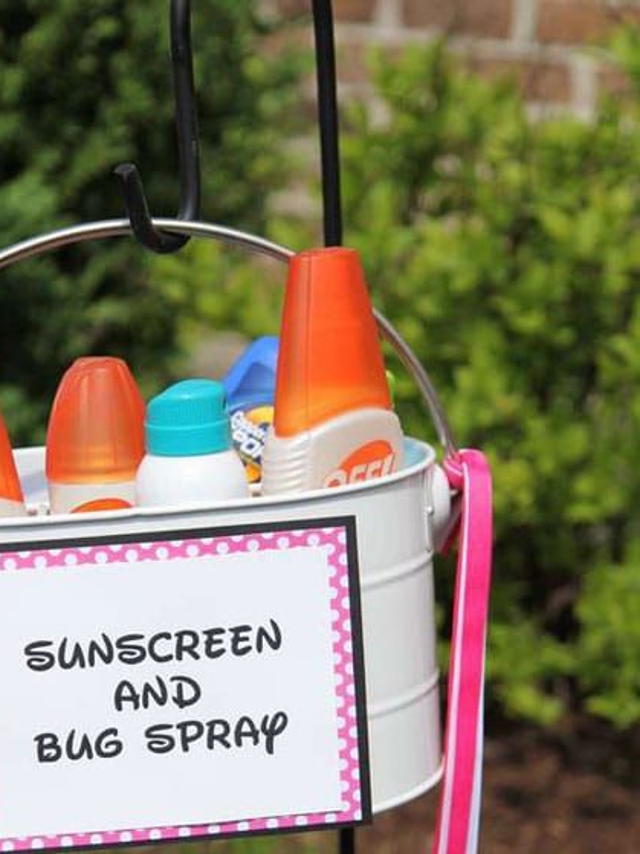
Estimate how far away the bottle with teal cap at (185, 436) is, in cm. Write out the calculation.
Edge pixels: (192, 379), (192, 507)
Physical size ≈ 5.3 cm
Size in the image = 507 - 379 = 128 px
Focal length ≈ 4130 px
Distance = focal length × physical size / size in the image = 4130 × 5.3 / 128 = 171.0 cm
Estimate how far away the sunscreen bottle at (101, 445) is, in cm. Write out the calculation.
Edge pixels: (93, 357), (92, 512)
Physical size ≈ 6.5 cm
Size in the image = √((93 - 92)² + (512 - 357)²) = 155 px
Distance = focal length × physical size / size in the image = 4130 × 6.5 / 155 = 173.2 cm
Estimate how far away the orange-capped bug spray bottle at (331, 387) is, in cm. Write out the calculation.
Edge pixels: (335, 247), (334, 488)
Physical size ≈ 10.0 cm
Size in the image = √((335 - 334)² + (488 - 247)²) = 241 px
Distance = focal length × physical size / size in the image = 4130 × 10.0 / 241 = 171.4 cm
